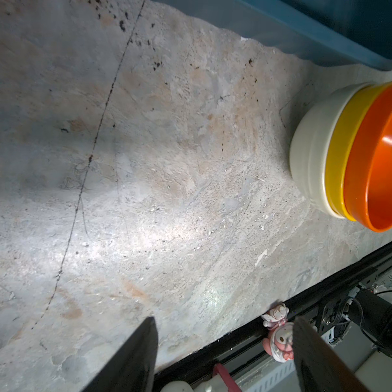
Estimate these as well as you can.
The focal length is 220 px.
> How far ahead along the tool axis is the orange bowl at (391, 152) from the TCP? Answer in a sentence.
The forward distance from the fingertips along the tool axis to the orange bowl at (391, 152) is 14.5 centimeters.
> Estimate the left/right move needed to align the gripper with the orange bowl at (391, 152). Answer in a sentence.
Compared with the fingertips, the orange bowl at (391, 152) sits off to the side by 16.3 centimeters right.
